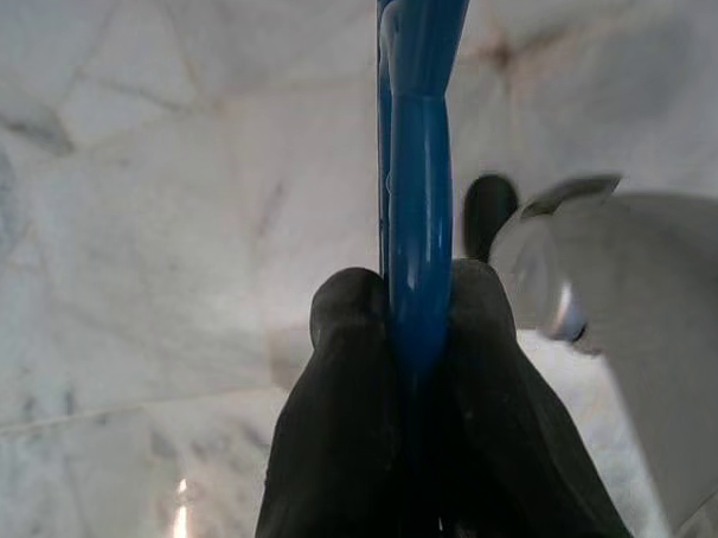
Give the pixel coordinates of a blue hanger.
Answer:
[421,216]

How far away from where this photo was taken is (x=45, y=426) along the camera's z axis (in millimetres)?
739

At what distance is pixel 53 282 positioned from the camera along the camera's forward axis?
27.48 inches

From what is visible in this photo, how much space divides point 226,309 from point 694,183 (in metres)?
0.64

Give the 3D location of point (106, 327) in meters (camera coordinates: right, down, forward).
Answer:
(-0.375, 0.087, 0.701)

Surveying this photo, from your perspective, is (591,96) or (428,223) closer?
(428,223)

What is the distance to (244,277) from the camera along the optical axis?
26.22 inches

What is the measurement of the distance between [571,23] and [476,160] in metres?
0.19

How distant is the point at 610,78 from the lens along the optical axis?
572mm

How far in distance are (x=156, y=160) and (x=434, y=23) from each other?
26.03 inches

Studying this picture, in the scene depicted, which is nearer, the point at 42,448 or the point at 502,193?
the point at 502,193

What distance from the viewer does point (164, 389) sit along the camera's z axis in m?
0.71

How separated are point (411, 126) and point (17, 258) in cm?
81.1

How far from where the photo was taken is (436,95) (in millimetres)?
67

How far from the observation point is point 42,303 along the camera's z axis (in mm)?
706

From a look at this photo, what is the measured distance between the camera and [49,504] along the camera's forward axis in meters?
0.76

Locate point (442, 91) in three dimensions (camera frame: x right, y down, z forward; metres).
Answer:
(0.012, -0.025, 0.068)

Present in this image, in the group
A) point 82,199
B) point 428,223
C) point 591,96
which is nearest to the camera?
point 428,223
